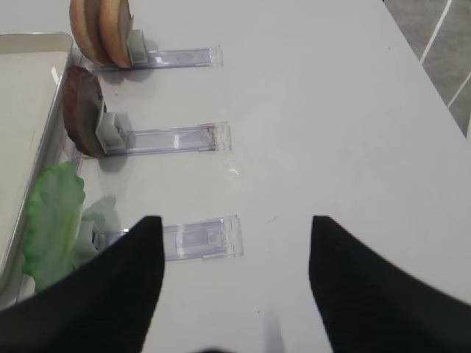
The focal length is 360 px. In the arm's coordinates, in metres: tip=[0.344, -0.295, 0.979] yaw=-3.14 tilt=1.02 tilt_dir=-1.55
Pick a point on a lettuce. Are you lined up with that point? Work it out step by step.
Lettuce: at (51, 221)
Going straight down, the gripper lands at: (238, 346)
Gap right in the image ≈ -0.120 m
Gap up in the image ≈ 0.057 m
Image right, in the arm's axes = (cos(yaw), sin(yaw)) = (cos(-3.14), sin(-3.14)) = (-1.000, -0.002)
Image up, in the arm's axes = (-sin(yaw), cos(yaw)) = (0.002, -1.000)
Move = gap right · image right + gap up · image up = -0.120 · (-1.000, -0.002) + 0.057 · (0.002, -1.000) = (0.120, -0.057) m
New position = tip + move = (0.344, -0.295) + (0.120, -0.057) = (0.464, -0.352) m
Length of the move = √(0.120² + (-0.057)²) = 0.133 m
Lined up (within 0.02 m)? 0.133 ≥ 0.02, so no
